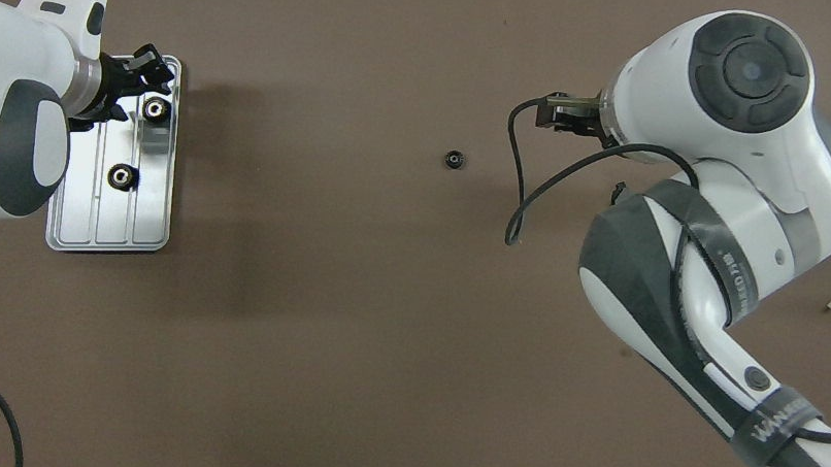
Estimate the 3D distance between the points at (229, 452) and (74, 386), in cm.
19.7
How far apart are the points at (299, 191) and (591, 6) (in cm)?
43.4
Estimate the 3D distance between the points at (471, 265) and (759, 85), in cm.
53.2
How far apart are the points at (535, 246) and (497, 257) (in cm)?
4.8
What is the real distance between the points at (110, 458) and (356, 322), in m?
0.32
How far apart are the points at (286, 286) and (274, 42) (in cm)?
30.4
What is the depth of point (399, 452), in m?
0.83
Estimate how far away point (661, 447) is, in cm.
83.3
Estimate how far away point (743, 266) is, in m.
0.41
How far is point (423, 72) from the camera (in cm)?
89.3
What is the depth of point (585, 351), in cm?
85.0
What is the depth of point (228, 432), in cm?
82.8
